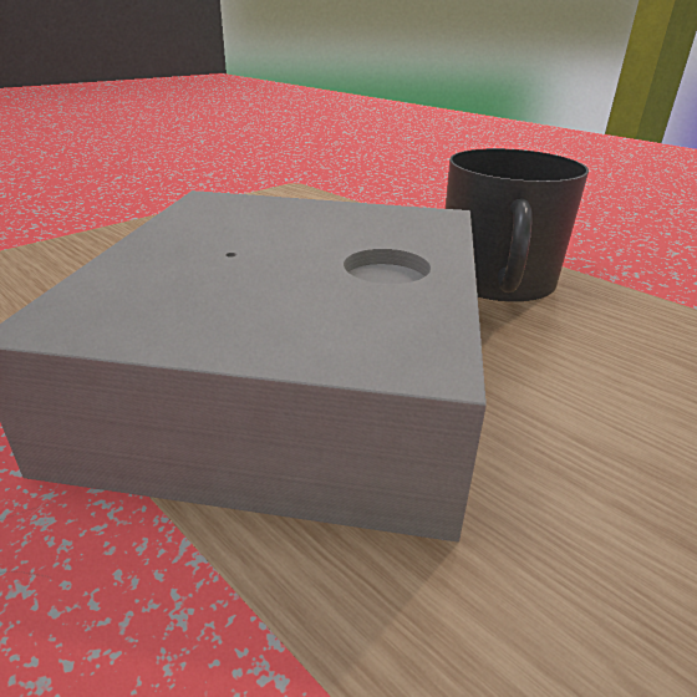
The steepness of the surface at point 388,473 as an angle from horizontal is 90°.
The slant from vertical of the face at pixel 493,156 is 1°.
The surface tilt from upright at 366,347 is 90°.
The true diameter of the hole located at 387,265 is 3.9 centimeters.
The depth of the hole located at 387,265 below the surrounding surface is 0.8 centimeters.
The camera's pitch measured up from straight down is 58°.
